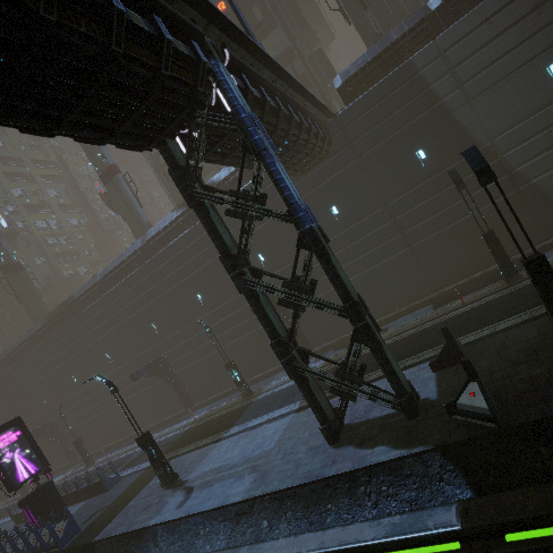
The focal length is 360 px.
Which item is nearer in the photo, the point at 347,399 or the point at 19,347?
the point at 347,399

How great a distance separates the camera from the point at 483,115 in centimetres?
1894

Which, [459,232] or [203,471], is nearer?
[203,471]

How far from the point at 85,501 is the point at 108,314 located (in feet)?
50.1

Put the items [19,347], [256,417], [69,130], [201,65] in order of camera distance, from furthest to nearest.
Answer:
1. [19,347]
2. [256,417]
3. [201,65]
4. [69,130]

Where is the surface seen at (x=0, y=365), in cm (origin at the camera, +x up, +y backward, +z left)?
(-995, -4046, 3054)

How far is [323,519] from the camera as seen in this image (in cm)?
905

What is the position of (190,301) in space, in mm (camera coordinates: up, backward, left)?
(-2051, -28343, 6636)

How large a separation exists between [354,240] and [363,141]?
5.77 m

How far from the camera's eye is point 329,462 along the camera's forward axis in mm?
10009

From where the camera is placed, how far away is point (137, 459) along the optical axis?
22.8 m

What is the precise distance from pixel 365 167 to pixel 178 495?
1929cm

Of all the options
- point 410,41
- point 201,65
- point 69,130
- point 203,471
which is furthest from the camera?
point 410,41

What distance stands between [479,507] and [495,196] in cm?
1721

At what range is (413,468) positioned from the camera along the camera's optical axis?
832 centimetres

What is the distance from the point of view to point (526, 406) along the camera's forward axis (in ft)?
25.5

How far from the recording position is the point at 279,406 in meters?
17.2

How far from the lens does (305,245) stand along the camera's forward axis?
32.6ft

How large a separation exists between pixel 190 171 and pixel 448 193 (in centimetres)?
1487

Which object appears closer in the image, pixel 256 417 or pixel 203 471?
pixel 203 471

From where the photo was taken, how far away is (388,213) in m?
21.4

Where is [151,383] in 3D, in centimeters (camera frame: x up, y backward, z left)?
(-942, -3151, 1091)

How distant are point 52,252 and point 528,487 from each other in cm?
6697
